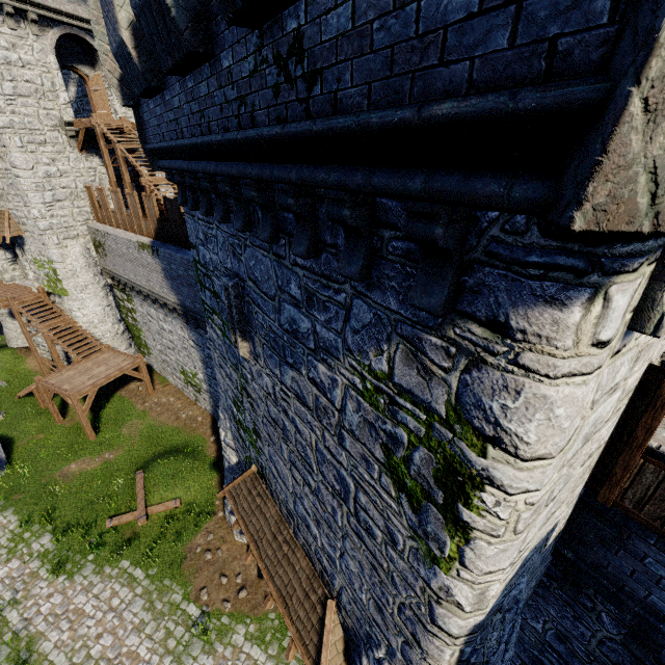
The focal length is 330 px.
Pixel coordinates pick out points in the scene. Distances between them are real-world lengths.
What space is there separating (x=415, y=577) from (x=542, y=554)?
7.59 feet

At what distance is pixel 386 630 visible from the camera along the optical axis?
5469 millimetres

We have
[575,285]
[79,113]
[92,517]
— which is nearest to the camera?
[575,285]

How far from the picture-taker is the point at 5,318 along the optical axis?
2497 cm

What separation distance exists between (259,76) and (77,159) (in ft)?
75.6

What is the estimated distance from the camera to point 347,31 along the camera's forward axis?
2.16 m

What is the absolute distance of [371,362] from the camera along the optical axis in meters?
3.77

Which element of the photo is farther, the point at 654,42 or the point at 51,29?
the point at 51,29

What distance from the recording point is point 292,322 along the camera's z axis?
5.23 metres

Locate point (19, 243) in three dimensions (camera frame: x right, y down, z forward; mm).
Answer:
(-19227, -5452, 20406)

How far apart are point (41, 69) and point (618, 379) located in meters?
26.8

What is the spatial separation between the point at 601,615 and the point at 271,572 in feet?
22.8

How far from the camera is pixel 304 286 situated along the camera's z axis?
4.58 m

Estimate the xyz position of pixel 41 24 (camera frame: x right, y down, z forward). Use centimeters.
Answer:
(-1485, -1569, 1694)

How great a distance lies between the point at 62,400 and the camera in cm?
2114

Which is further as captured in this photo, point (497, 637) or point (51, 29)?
point (51, 29)

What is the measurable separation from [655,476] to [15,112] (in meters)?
26.8

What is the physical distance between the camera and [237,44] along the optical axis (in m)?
3.36

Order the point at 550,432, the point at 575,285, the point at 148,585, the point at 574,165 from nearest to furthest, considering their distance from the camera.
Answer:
the point at 574,165 → the point at 575,285 → the point at 550,432 → the point at 148,585

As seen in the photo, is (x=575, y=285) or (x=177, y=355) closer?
(x=575, y=285)

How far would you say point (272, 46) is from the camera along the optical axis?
113 inches

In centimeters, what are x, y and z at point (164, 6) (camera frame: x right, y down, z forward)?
(-180, -349, 357)

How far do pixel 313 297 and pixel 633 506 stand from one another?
4.94m
